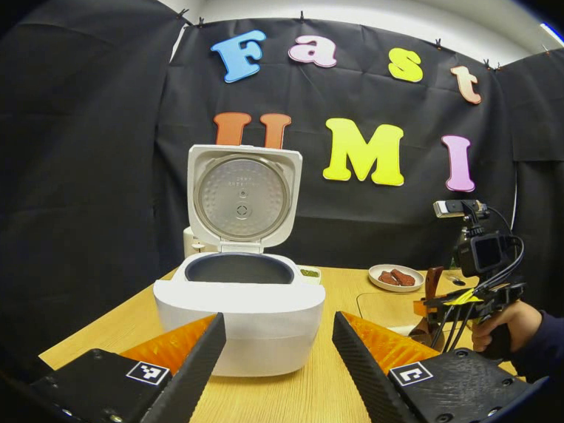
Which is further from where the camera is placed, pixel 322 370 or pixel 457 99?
pixel 457 99

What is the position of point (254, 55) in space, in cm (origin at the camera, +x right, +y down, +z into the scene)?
(-13.0, -80.5, 84.2)

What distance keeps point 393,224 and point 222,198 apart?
2.341 feet

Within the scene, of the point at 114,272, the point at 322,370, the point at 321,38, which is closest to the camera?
the point at 322,370

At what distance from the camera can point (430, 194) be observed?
85.0cm

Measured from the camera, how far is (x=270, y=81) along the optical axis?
86.0cm

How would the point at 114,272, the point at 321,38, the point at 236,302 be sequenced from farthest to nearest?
the point at 321,38 → the point at 114,272 → the point at 236,302

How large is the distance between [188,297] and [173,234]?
2.562 ft

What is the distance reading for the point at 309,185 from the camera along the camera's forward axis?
901 millimetres

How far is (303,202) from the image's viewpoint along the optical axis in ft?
2.97

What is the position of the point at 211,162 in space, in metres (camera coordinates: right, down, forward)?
(-0.137, -0.109, 0.438)

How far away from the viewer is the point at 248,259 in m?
0.48

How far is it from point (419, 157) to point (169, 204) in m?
1.08

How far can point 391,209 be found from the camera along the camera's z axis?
879 mm

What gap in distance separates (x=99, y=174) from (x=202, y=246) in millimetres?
511

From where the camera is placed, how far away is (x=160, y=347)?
0.09 m

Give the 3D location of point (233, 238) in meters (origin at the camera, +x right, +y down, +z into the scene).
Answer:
(-0.104, 0.066, 0.502)

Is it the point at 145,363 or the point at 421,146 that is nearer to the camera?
the point at 145,363

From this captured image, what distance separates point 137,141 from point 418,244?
4.111 ft

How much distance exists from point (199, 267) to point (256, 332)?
227mm

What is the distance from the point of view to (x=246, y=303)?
0.24 metres

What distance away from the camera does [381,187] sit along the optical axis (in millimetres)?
879

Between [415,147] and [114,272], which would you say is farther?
[415,147]
